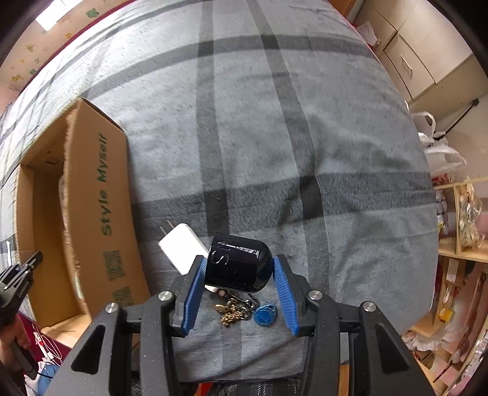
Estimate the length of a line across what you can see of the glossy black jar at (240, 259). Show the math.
Physical span ≈ 3.5 cm
Edge pixels: (235, 290), (245, 237)
Apparent span = sqrt((245 - 235)^2 + (290 - 237)^2) = 54 px
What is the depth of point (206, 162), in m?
0.226
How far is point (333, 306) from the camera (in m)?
0.067
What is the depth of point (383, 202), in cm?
20.1
